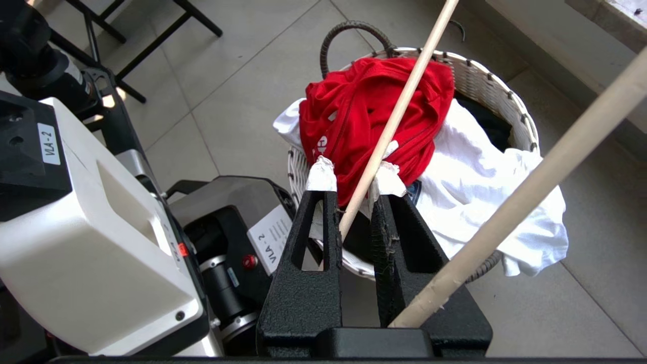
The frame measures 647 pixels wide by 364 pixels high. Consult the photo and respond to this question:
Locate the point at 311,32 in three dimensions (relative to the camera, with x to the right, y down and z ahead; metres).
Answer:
(-0.043, -0.494, 1.083)

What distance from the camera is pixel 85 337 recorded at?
364 millimetres

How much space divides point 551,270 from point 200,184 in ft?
2.656

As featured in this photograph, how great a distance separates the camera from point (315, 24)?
1.081 meters

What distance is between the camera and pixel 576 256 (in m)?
0.670

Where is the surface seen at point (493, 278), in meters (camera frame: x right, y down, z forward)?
(0.373, 0.210, 0.726)

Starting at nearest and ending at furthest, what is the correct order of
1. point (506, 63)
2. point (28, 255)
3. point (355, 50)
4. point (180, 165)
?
1. point (28, 255)
2. point (506, 63)
3. point (355, 50)
4. point (180, 165)

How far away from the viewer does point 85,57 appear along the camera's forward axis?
1133 mm

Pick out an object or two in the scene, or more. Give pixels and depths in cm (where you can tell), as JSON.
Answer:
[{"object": "hanger", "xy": [404, 101]}, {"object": "basket", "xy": [500, 96], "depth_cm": 46.8}]

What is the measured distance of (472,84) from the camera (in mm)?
512

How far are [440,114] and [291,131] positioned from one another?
247 millimetres

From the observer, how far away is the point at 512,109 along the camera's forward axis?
0.455m

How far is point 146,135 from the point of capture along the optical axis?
132.5cm

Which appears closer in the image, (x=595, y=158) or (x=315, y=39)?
(x=595, y=158)

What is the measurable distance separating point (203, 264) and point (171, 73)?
0.921 m

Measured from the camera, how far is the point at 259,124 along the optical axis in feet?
3.573

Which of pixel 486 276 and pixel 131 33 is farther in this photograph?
pixel 131 33

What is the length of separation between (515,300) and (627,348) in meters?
0.183
